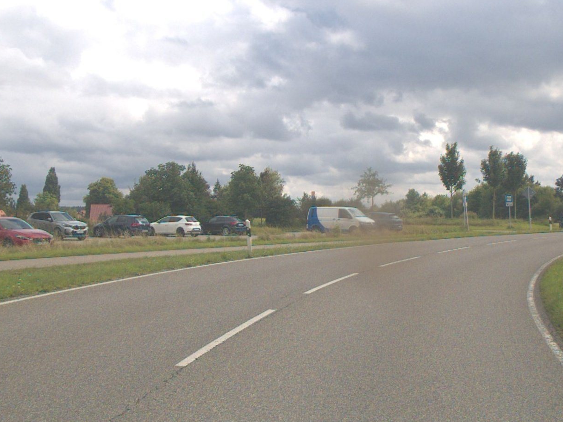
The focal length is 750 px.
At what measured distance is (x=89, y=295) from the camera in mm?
11885

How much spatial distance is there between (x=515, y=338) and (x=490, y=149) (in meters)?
64.4

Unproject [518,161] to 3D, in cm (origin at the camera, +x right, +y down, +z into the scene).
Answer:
(2419, -479, 7587)

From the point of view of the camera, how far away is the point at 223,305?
36.2 ft

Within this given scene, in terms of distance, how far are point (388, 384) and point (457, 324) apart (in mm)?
3685

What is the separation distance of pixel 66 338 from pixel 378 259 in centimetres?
1300

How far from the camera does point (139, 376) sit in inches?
262

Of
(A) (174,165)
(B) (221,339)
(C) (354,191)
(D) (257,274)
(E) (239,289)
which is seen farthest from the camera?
(C) (354,191)

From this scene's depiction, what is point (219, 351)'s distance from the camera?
777cm

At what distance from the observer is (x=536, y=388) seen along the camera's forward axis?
6519 millimetres

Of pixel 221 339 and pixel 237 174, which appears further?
pixel 237 174

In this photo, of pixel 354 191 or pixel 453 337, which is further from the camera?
pixel 354 191

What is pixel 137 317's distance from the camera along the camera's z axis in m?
9.88

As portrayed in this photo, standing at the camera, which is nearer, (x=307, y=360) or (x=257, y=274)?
(x=307, y=360)

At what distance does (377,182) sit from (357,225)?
26.1m

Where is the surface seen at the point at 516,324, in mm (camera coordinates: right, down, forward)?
(3140, 1450, 9980)

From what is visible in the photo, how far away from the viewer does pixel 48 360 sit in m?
7.09

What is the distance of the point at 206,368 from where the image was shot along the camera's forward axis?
6.95 meters

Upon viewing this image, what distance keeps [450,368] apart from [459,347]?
1138 millimetres

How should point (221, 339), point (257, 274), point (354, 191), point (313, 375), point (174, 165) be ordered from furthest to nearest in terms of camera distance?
point (354, 191)
point (174, 165)
point (257, 274)
point (221, 339)
point (313, 375)

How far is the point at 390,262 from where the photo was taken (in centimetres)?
1932

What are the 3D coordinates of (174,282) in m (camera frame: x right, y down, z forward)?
(-1.98, 1.27, 13.92)

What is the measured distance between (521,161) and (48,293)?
70.4 meters
